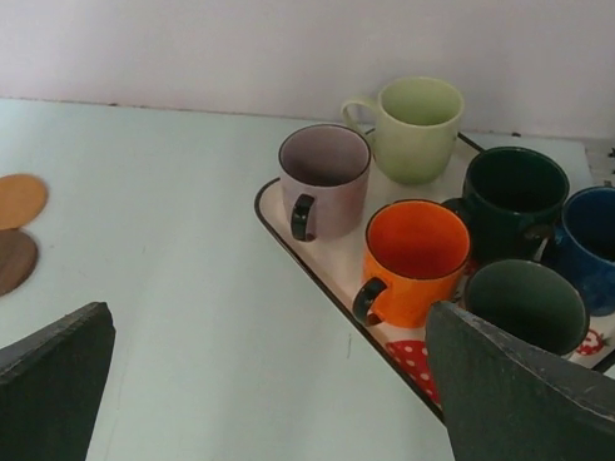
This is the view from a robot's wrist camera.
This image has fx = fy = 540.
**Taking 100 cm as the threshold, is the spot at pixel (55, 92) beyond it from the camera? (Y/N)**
N

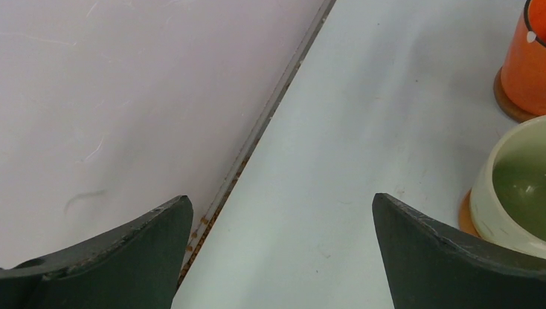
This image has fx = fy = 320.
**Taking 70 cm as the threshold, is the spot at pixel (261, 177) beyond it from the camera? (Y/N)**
N

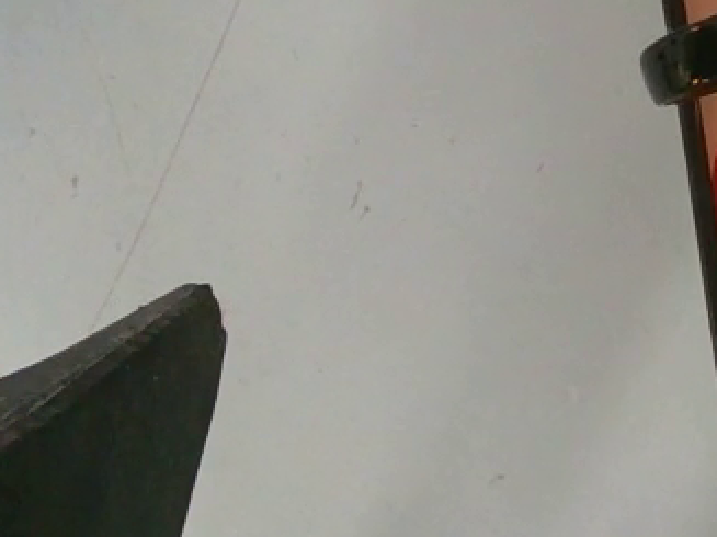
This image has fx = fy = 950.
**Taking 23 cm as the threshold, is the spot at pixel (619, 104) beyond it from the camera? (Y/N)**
Y

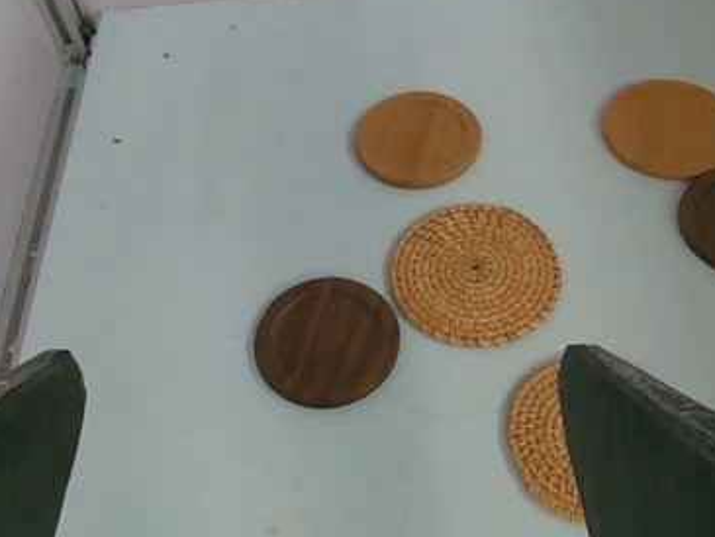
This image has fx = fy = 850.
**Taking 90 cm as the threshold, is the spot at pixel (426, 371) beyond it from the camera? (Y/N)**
N

